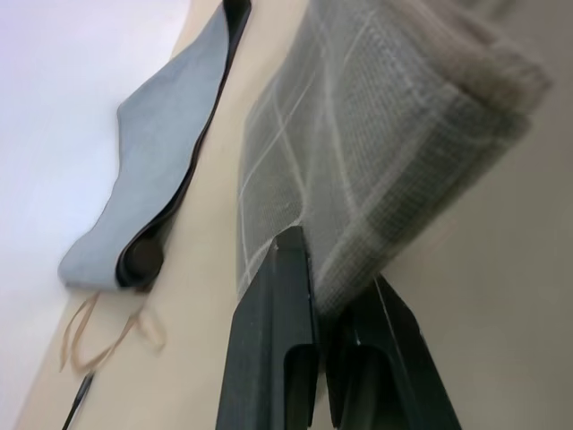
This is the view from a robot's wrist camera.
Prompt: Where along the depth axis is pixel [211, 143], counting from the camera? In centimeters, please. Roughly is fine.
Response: 32 cm

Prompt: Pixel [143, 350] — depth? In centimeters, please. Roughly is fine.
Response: 28 cm

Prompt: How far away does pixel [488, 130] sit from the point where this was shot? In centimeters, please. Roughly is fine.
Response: 6 cm

